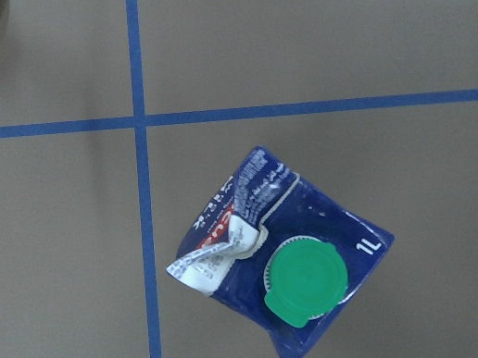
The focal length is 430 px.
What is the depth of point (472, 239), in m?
0.36
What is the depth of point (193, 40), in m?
0.38
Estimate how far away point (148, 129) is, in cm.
37.5
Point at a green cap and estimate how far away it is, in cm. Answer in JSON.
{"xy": [308, 278], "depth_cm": 17.1}
